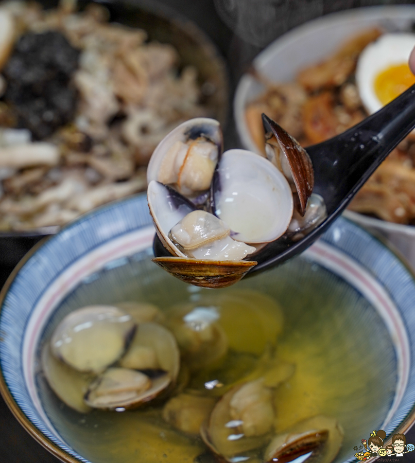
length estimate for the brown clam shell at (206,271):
1.5 inches
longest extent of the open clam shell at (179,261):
1.9 inches
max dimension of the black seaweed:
2.6 inches
